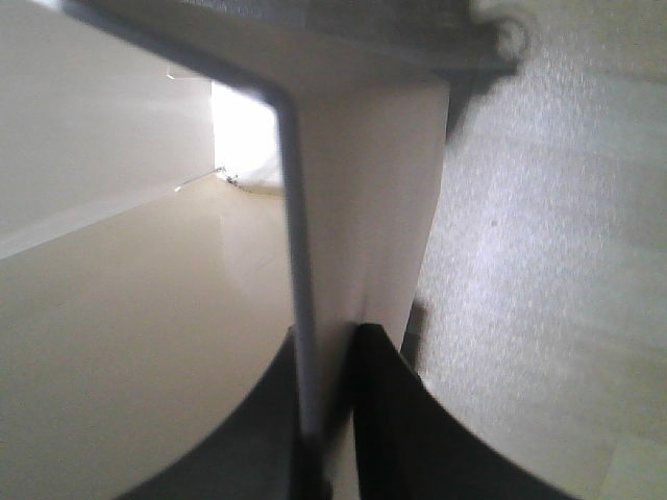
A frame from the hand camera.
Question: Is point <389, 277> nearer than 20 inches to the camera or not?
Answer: Yep

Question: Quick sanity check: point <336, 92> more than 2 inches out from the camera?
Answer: Yep

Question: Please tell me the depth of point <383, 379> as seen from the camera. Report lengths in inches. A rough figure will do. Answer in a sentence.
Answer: The z-distance from the camera to point <383, 379> is 4 inches.

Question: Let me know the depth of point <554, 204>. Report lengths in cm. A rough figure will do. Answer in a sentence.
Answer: The range from the camera to point <554, 204> is 70 centimetres.

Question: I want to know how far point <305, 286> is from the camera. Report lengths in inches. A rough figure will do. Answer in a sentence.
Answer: In camera coordinates, point <305, 286> has a depth of 3 inches.

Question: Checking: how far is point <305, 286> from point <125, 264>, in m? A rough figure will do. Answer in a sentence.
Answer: In the real scene, point <305, 286> and point <125, 264> are separated by 0.33 metres, point to point.

